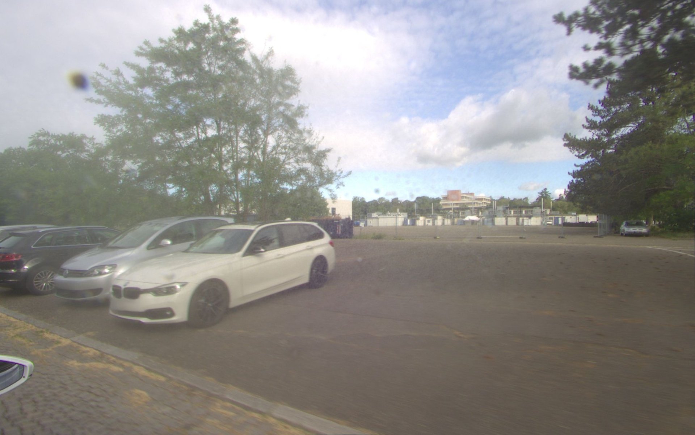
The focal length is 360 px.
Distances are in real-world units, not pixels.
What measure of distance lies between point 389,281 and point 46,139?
1350cm

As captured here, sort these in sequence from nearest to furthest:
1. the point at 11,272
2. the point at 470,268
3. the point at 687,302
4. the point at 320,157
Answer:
the point at 687,302 < the point at 11,272 < the point at 470,268 < the point at 320,157

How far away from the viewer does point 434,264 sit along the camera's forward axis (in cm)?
1041

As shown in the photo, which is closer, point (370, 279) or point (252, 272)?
point (252, 272)

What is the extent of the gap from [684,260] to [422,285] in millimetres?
8416

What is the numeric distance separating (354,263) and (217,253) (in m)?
5.71

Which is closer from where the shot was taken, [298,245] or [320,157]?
[298,245]

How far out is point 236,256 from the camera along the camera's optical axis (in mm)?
5770

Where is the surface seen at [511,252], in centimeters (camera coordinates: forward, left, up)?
(1305, -600, -100)

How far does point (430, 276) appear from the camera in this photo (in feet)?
28.0

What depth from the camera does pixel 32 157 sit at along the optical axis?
7473 cm

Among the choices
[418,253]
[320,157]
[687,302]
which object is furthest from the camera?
[320,157]

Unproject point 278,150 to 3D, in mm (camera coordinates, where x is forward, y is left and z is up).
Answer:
(21911, 4271, 4339)

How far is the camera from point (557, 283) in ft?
24.2

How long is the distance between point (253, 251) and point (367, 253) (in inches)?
312

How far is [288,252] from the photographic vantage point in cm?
676

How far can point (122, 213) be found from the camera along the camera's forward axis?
503 inches

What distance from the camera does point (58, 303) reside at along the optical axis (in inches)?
273

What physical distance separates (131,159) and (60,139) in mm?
3048

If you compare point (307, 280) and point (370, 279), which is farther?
point (370, 279)

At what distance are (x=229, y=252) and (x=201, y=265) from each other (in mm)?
810

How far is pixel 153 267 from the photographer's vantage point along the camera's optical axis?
5.31 metres

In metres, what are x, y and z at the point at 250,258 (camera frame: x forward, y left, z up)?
(5.96, 1.63, -0.55)
